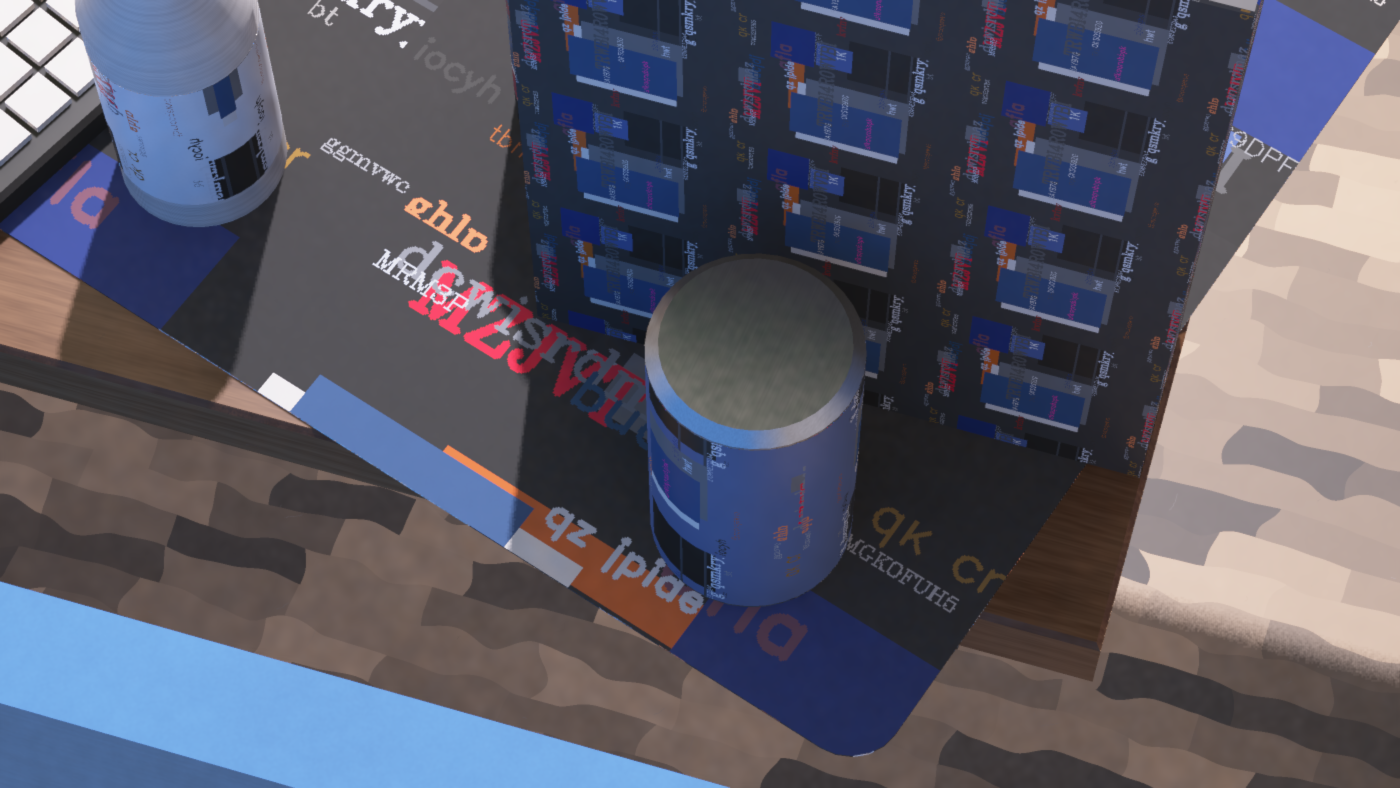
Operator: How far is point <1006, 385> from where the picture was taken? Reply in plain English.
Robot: The camera's distance to point <1006, 385> comes out to 110.1 cm.
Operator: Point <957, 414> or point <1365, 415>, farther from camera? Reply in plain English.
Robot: Between point <957, 414> and point <1365, 415>, the object deeper in the scene is point <1365, 415>.
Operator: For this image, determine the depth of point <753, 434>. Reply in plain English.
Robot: In this image, the depth of point <753, 434> is roughly 100.1 cm.
